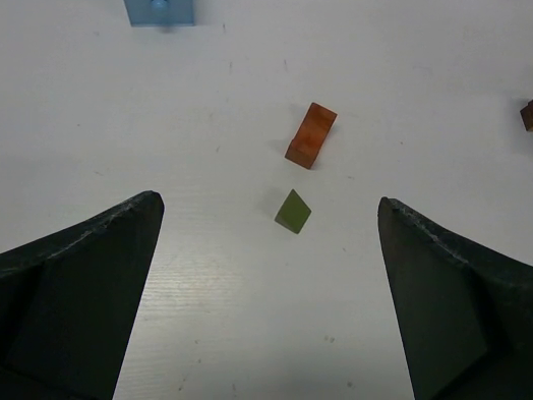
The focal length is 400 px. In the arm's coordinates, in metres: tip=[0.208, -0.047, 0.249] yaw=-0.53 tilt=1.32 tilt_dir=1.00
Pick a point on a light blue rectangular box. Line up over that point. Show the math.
Light blue rectangular box: pixel (165, 0)
Spot straight below the gripper: (232, 285)
Gap right in the picture ≈ -0.093 m
Gap up in the picture ≈ 0.283 m
Picture right, in the arm's axes = (cos(yaw), sin(yaw)) = (cos(-0.53), sin(-0.53)) = (0.863, -0.506)
Picture up, in the arm's axes = (-sin(yaw), cos(yaw)) = (0.506, 0.863)
Move = gap right * picture right + gap up * picture up = -0.093 * (0.863, -0.506) + 0.283 * (0.506, 0.863) = (0.063, 0.291) m
Target = tip + move = (0.208, -0.047) + (0.063, 0.291) = (0.271, 0.244) m
Length of the move = sqrt(0.063^2 + 0.291^2) = 0.298 m
Already lined up (within 0.02 m)? 0.298 >= 0.02, so no
